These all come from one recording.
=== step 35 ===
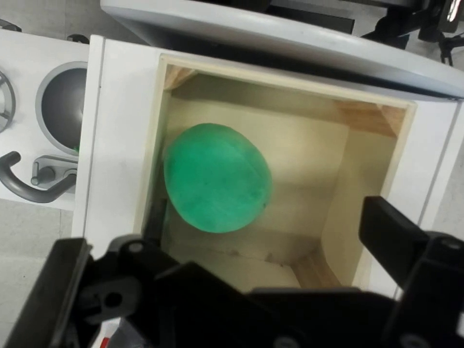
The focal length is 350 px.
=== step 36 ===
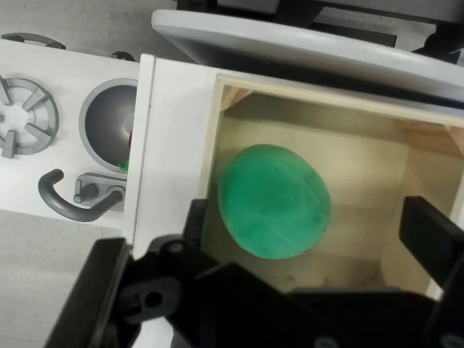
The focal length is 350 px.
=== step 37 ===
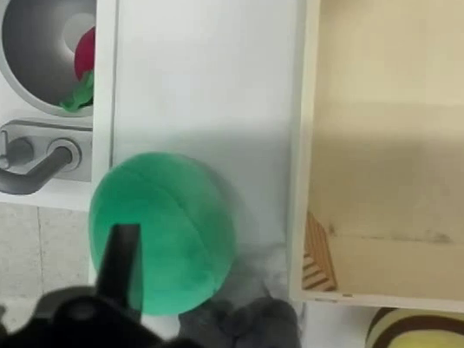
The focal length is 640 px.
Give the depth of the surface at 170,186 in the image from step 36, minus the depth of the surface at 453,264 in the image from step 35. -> 13.4 centimeters
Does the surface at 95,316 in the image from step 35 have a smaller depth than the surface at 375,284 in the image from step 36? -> yes
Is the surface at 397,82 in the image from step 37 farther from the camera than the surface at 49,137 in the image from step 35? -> no
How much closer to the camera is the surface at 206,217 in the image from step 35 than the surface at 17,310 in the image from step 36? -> 100.9 centimeters
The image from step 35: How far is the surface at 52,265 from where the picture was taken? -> 10.0 centimeters
